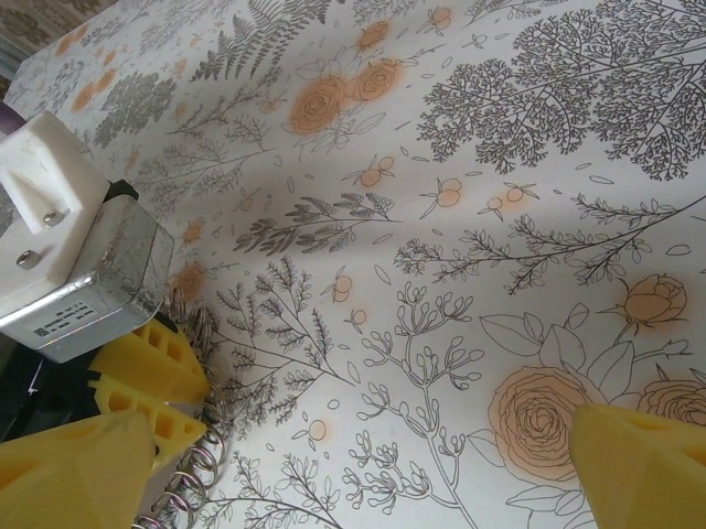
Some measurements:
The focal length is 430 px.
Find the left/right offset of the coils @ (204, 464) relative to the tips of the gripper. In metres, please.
Left: 0.079 metres.
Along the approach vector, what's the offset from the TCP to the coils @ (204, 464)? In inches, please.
3.5 inches.
